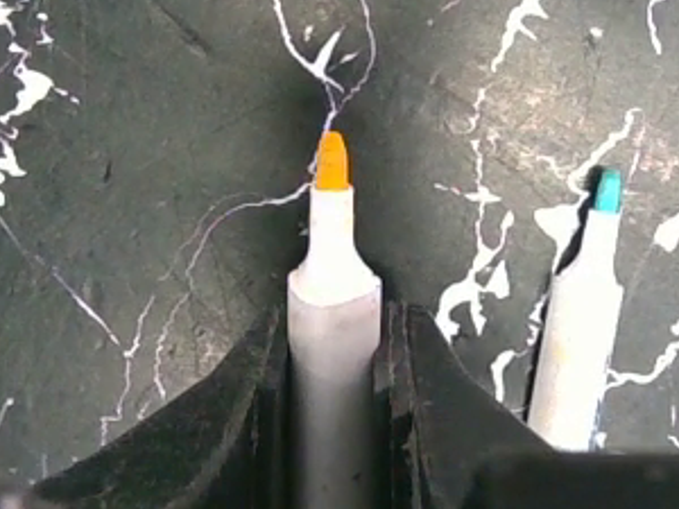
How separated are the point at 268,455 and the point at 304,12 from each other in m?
0.089

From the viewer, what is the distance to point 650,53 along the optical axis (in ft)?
0.504

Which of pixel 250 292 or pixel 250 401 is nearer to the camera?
pixel 250 401

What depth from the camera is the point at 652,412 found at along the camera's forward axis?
16.7 centimetres

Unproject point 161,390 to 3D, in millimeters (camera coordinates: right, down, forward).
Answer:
(-33, 25, 170)

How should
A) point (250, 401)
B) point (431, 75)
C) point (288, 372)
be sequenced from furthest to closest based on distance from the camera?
1. point (431, 75)
2. point (288, 372)
3. point (250, 401)

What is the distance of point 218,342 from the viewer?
168 mm

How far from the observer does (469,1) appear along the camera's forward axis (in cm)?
15.3

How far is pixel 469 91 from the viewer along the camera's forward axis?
6.16 inches

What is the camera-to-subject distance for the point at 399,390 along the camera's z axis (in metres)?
0.102

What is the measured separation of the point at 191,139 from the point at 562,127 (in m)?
0.066

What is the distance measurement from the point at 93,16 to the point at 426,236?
0.070m

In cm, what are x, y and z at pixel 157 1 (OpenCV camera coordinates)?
(-3.2, -4.4, 15.6)

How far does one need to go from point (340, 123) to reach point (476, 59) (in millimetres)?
27

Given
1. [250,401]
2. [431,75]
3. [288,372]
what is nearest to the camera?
[250,401]

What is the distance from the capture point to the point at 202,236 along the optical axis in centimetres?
16.4

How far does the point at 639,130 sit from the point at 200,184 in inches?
3.13

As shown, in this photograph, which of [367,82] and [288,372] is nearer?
[288,372]

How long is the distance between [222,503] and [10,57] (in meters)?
0.116

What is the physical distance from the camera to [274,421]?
9.8 centimetres

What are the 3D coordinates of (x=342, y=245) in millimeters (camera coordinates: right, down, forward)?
(1, -1, 134)

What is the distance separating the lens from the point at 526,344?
166 mm
